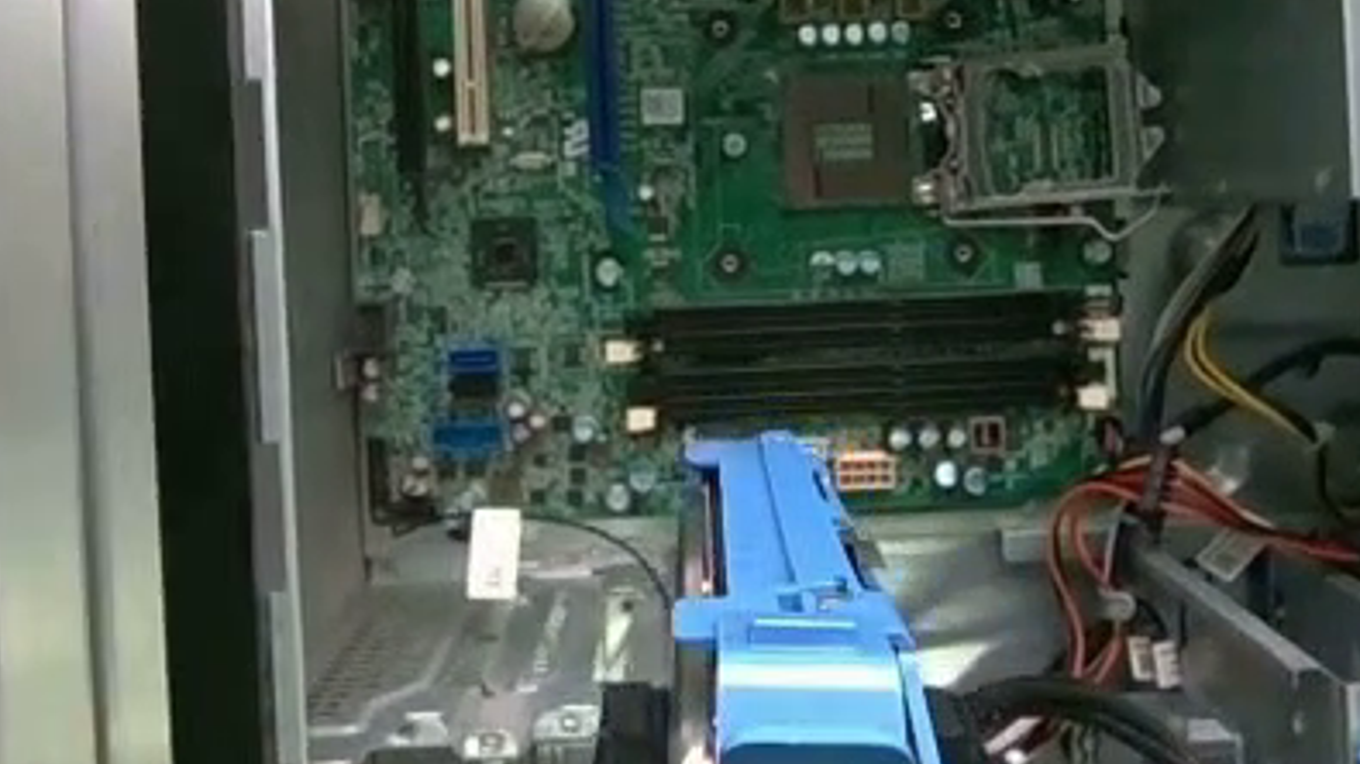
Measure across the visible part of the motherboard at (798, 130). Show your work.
Physical size ~ 24.5 cm
Edges: (354, 140), (1142, 124)
Size in the image = sqrt((1142 - 354)**2 + (140 - 124)**2) = 788 px
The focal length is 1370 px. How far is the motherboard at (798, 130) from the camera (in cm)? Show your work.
Depth = focal length * physical size / size in the image = 1370 * 24.5 / 788 = 42.6 cm
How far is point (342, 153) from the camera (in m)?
0.430
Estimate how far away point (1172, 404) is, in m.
0.445
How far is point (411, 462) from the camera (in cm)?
43.3
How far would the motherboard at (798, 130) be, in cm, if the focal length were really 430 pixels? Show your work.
Depth = focal length * physical size / size in the image = 430 * 24.5 / 788 = 13.4 cm
